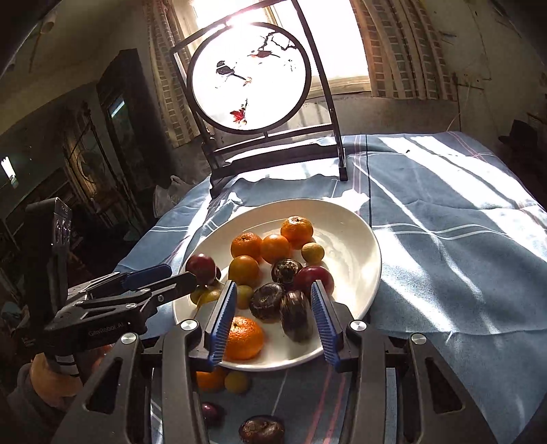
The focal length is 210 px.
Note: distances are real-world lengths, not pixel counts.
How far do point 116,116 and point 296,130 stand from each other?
177.2 centimetres

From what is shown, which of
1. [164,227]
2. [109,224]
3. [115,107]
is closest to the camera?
[164,227]

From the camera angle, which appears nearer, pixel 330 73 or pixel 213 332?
pixel 213 332

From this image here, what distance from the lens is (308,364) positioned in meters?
0.17

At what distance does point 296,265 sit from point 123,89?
1.87 m

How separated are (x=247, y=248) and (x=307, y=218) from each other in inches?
4.11

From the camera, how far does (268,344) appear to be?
0.18m

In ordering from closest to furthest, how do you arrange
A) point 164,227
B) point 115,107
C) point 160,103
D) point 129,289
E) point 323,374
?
1. point 323,374
2. point 129,289
3. point 164,227
4. point 160,103
5. point 115,107

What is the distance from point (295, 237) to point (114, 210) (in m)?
2.81

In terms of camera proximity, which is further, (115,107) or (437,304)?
(115,107)

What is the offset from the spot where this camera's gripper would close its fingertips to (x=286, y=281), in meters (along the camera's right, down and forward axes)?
(0.012, 0.017, 0.095)

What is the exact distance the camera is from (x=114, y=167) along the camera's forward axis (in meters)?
1.61

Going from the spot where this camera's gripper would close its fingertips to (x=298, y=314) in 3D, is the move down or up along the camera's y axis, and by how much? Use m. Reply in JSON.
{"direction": "down", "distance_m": 0.035}

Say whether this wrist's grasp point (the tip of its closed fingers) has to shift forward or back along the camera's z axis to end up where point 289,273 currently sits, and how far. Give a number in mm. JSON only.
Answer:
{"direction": "forward", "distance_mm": 98}

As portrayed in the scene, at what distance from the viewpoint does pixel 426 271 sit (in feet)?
0.63

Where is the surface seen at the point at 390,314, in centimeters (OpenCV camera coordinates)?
(11.5, 8.2, 17.5)

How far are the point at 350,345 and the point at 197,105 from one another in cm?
57.4

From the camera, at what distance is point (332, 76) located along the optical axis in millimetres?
894

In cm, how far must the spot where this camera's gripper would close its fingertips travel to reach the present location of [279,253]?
12.8

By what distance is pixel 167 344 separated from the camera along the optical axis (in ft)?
0.21

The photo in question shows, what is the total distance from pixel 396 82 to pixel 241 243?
0.96 m

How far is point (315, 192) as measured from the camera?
16.41 inches

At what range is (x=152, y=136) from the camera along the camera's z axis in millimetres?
1350

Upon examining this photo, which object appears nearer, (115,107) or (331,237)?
(331,237)

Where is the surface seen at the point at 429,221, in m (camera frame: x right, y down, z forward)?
(0.229, -0.017, 0.249)

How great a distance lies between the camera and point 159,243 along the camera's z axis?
1.424 ft

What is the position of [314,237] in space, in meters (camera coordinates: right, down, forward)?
(0.055, 0.006, 0.289)
